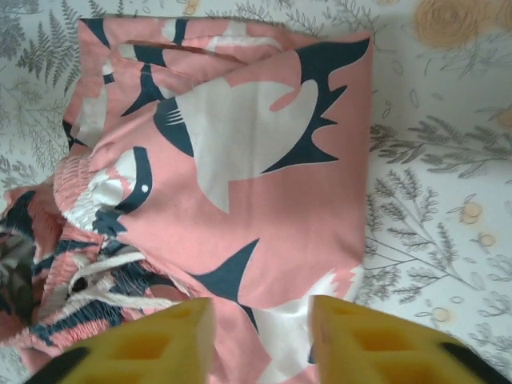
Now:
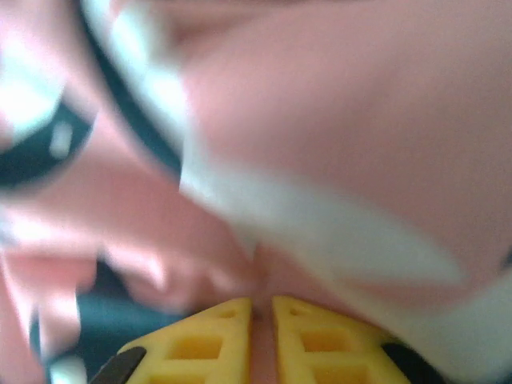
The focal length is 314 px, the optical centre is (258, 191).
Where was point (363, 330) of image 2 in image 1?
on the gripper
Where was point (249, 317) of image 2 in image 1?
on the gripper
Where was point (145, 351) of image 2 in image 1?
on the gripper
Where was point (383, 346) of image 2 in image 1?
on the gripper
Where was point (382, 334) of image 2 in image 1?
on the gripper
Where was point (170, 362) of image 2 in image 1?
on the gripper
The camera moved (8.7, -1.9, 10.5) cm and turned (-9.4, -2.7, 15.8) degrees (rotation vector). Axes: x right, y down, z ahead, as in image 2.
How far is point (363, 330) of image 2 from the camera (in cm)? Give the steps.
Same point in image 1: it moves with the camera, so can't triangulate
Depth by eye ≈ 6.9 cm
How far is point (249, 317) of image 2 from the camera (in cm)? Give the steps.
Same point in image 1: it moves with the camera, so can't triangulate
Depth by eye ≈ 7.8 cm
